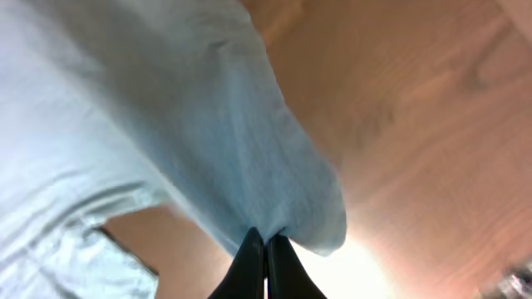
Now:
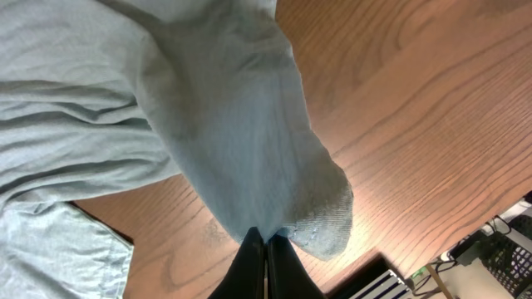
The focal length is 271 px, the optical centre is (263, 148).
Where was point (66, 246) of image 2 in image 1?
[101, 277]
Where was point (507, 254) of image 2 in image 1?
out of view
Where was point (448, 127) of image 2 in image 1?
[446, 187]
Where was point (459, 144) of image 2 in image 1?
[458, 202]
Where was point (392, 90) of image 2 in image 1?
[392, 154]
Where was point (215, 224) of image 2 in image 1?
hidden
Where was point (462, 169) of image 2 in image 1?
[465, 226]
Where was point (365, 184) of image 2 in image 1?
[372, 237]
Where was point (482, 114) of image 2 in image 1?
[476, 176]
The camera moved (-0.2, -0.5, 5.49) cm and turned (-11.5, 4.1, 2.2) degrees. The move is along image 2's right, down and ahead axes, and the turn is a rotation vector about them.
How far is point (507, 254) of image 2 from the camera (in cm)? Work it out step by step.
Match in image 1: out of view, so can't triangulate
Estimated depth: about 129.5 cm
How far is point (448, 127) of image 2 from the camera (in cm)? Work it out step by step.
Match in image 1: (446, 187)
Lens distortion: small
Without the rotation = (446, 187) rotated by (11.5, -4.1, -2.2) degrees = (418, 125)
Disparity in x = 418 - 448 = -30 px
Pixels from centre = 418 - 263 = 155 px
Depth = (focal length * move right - pixels from centre * move ahead) / disparity = (271 * (-0.2) - 155 * 5.49) / (-30) = (-54.2 - 850.95) / (-30) = -905.15 / (-30) = 30.2 cm
